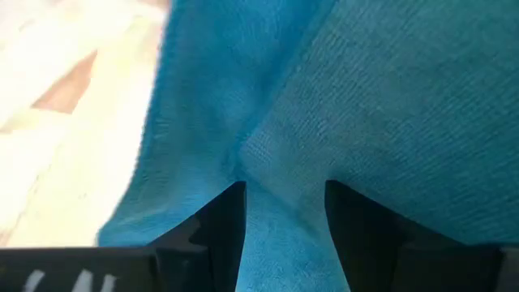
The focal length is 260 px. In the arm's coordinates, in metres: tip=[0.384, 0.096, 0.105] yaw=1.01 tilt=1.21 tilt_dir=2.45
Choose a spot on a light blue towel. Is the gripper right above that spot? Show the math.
Light blue towel: pixel (325, 75)
Where the gripper would land: (224, 288)
Offset right in the picture ≈ -0.001 m
Offset up in the picture ≈ 0.023 m
Picture right, in the arm's axes = (cos(yaw), sin(yaw)) = (cos(1.01), sin(1.01)) = (0.532, 0.847)
Picture up, in the arm's axes = (-sin(yaw), cos(yaw)) = (-0.847, 0.532)
Move = offset right × picture right + offset up × picture up = -0.001 × (0.532, 0.847) + 0.023 × (-0.847, 0.532) = (-0.020, 0.011) m
New position = tip + move = (0.384, 0.096) + (-0.020, 0.011) = (0.364, 0.107) m
Length of the move = √((-0.020)² + 0.011²) = 0.023 m
Lined up (within 0.02 m)? 0.023 ≥ 0.02, so no
